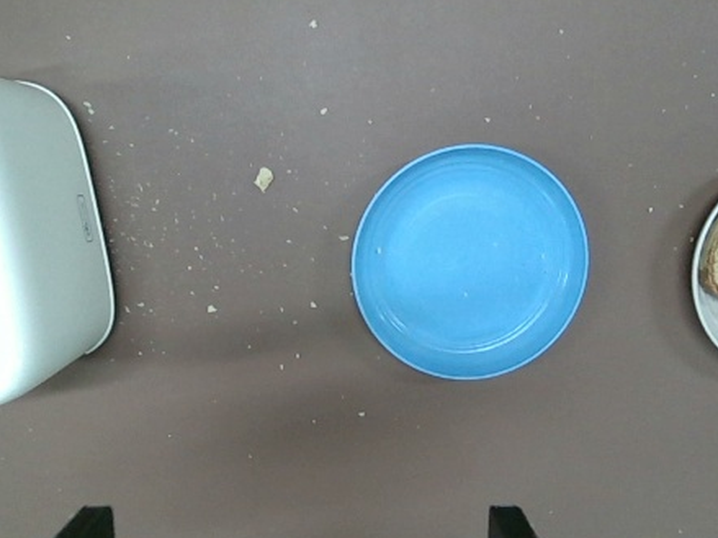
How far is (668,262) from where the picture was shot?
1.851 feet

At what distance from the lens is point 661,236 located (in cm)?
56.0

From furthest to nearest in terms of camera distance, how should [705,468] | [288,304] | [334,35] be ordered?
[705,468] > [288,304] > [334,35]

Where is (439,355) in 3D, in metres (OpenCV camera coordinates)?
(0.070, 0.076, 0.558)

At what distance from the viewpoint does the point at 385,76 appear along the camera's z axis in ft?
1.735

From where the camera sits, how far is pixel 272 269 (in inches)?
21.67

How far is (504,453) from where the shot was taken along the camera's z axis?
58.6cm

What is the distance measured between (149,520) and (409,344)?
11.66 inches

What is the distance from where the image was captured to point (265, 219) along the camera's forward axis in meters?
0.543

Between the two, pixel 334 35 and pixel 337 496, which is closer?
pixel 334 35

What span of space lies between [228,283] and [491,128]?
0.858 ft

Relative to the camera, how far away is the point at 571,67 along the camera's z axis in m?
0.534

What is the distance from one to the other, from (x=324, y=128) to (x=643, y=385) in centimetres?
36.8

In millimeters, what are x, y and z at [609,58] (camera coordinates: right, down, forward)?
(208, -176, 534)

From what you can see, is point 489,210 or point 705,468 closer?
point 489,210

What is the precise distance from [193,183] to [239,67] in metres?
0.103

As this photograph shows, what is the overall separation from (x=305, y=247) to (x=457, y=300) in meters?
0.140

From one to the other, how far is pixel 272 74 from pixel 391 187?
0.445ft

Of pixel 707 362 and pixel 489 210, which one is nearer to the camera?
pixel 489 210

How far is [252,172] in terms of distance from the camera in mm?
536

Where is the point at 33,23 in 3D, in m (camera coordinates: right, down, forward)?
(-0.265, -0.200, 0.510)

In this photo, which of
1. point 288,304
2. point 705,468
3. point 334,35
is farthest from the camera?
point 705,468

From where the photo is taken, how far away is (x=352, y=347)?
1.852ft
